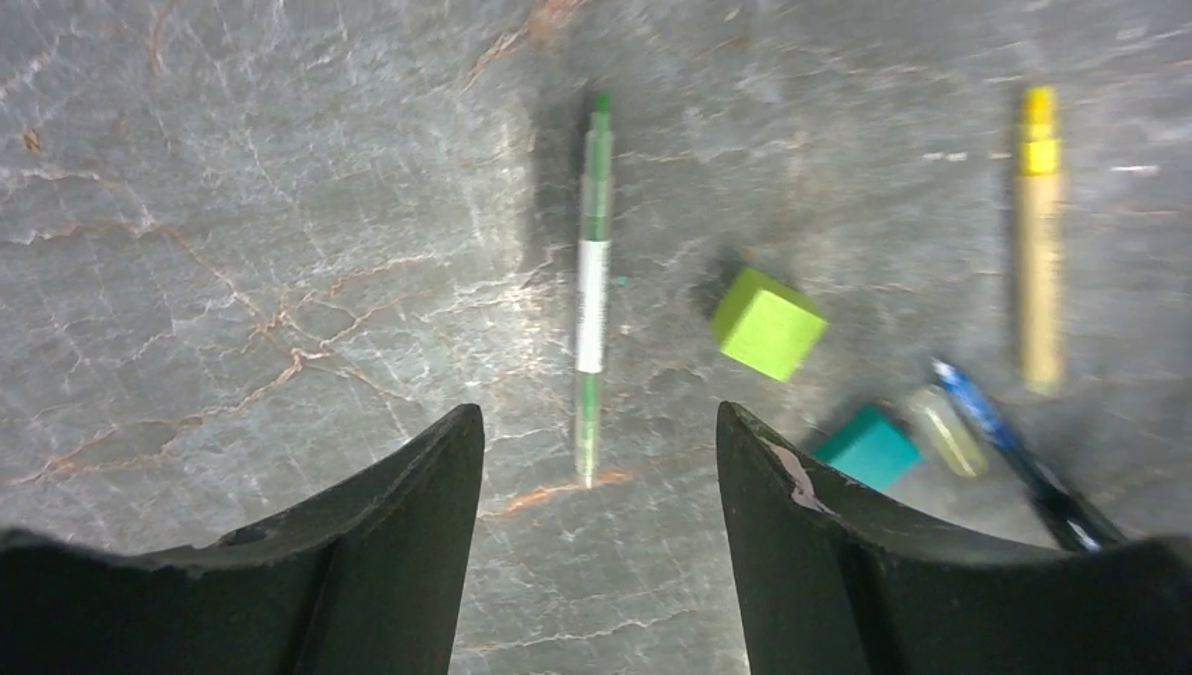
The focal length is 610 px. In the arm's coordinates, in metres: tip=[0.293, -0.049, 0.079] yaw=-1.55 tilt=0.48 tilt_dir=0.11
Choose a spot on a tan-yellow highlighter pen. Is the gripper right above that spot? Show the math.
Tan-yellow highlighter pen: at (1040, 176)
Spot straight below the gripper: (609, 313)
Offset right in the image ≈ 0.134 m
Offset up in the image ≈ 0.048 m
Image right, in the arm's axes = (cos(yaw), sin(yaw)) = (cos(-1.55), sin(-1.55)) = (0.021, -1.000)
Image up, in the arm's axes = (-sin(yaw), cos(yaw)) = (1.000, 0.021)
Move = offset right × image right + offset up × image up = 0.134 × (0.021, -1.000) + 0.048 × (1.000, 0.021) = (0.051, -0.133) m
Target = tip + move = (0.293, -0.049) + (0.051, -0.133) = (0.344, -0.182) m
Distance to move = √(0.051² + (-0.133)²) = 0.142 m
Lined up (within 0.02 m)? 0.142 ≥ 0.02, so no
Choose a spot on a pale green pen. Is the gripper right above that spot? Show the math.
Pale green pen: at (598, 144)
Spot straight below the gripper: (609, 313)
Offset right in the image ≈ -0.004 m
Offset up in the image ≈ 0.057 m
Image right, in the arm's axes = (cos(yaw), sin(yaw)) = (cos(-1.55), sin(-1.55)) = (0.021, -1.000)
Image up, in the arm's axes = (-sin(yaw), cos(yaw)) = (1.000, 0.021)
Move = offset right × image right + offset up × image up = -0.004 × (0.021, -1.000) + 0.057 × (1.000, 0.021) = (0.057, 0.005) m
Target = tip + move = (0.293, -0.049) + (0.057, 0.005) = (0.350, -0.044) m
Distance to move = √(0.057² + 0.005²) = 0.057 m
Lined up (within 0.02 m)? 0.057 ≥ 0.02, so no
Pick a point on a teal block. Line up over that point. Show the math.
Teal block: at (866, 450)
Spot straight below the gripper: (609, 313)
Offset right in the image ≈ 0.095 m
Offset up in the image ≈ -0.051 m
Image right, in the arm's axes = (cos(yaw), sin(yaw)) = (cos(-1.55), sin(-1.55)) = (0.021, -1.000)
Image up, in the arm's axes = (-sin(yaw), cos(yaw)) = (1.000, 0.021)
Move = offset right × image right + offset up × image up = 0.095 × (0.021, -1.000) + (-0.051) × (1.000, 0.021) = (-0.049, -0.096) m
Target = tip + move = (0.293, -0.049) + (-0.049, -0.096) = (0.244, -0.145) m
Distance to move = √((-0.049)² + (-0.096)²) = 0.108 m
Lined up before moving (within 0.02 m)? 0.108 ≥ 0.02, so no
